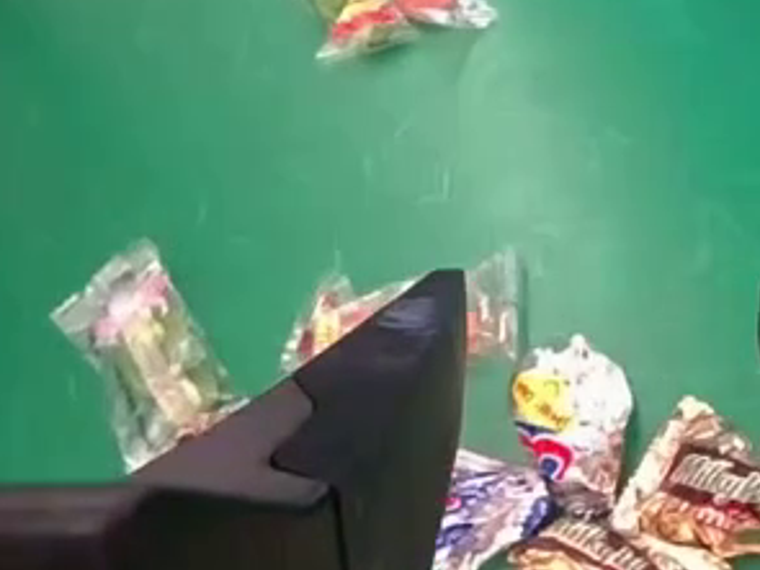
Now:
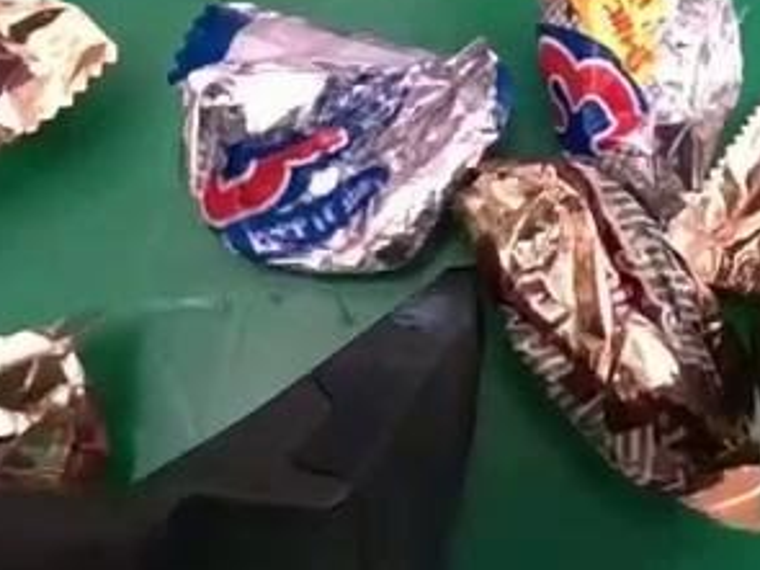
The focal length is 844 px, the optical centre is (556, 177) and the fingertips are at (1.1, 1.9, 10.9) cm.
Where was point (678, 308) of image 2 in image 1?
out of view
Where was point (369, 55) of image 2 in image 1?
[473, 459]
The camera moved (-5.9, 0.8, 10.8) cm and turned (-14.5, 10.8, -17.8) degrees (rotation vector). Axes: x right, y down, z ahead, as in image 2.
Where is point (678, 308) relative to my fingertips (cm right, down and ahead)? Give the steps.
Same point in image 1: out of view, so can't triangulate
Depth by eye ≈ 9.5 cm
Right of the camera = (x − centre x) × depth ÷ focal length = (678 − 556) × 9.5 ÷ 844 = 1.4 cm
Down from the camera = (y − centre y) × depth ÷ focal length = (308 − 177) × 9.5 ÷ 844 = 1.5 cm
From the fingertips = (right, down, depth) − fingertips = (1.4, 1.5, 9.5) − (1.1, 1.9, 10.9) = (0.3, -0.4, -1.4) cm
Between the fingers? yes
